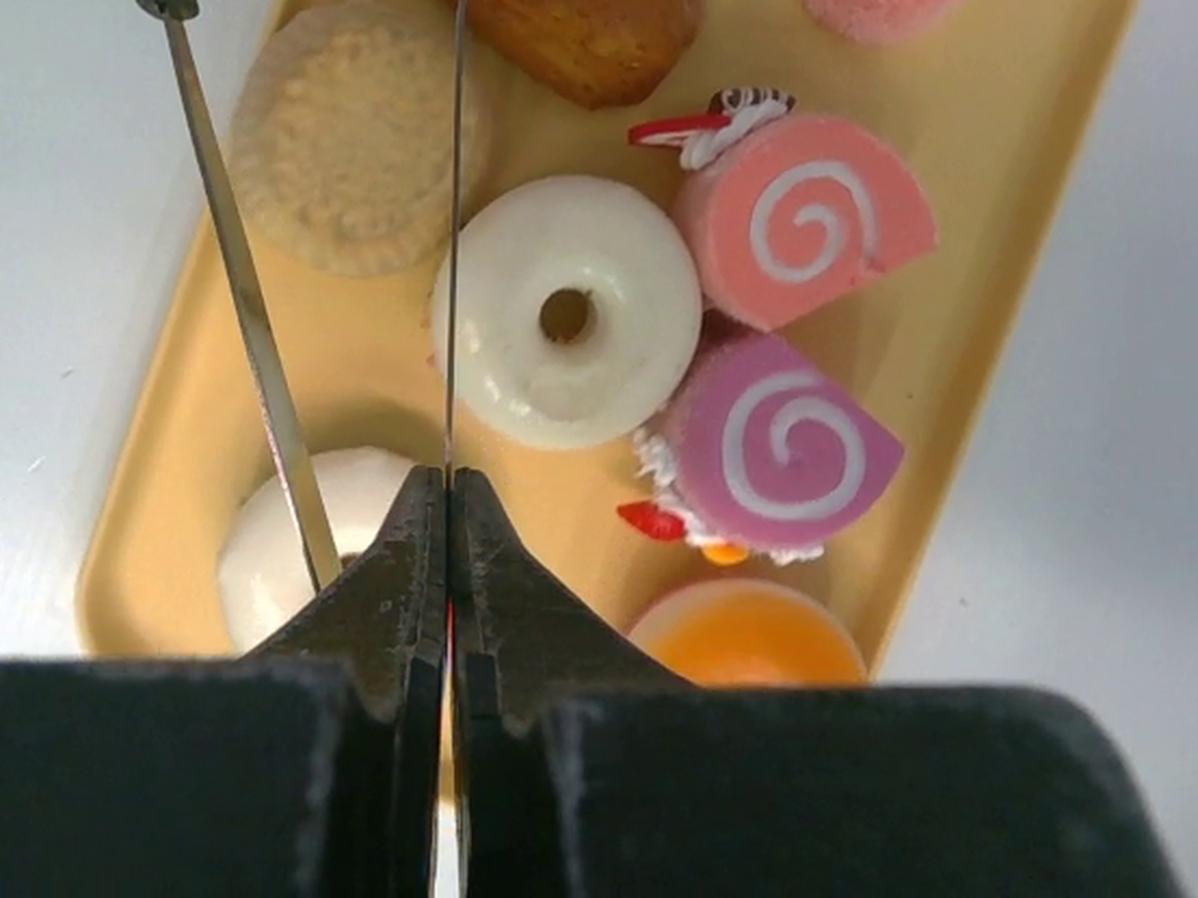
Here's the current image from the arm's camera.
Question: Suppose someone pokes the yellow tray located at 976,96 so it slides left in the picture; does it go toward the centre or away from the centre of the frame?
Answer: toward the centre

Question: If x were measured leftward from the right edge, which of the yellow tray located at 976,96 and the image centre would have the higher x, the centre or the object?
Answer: the centre

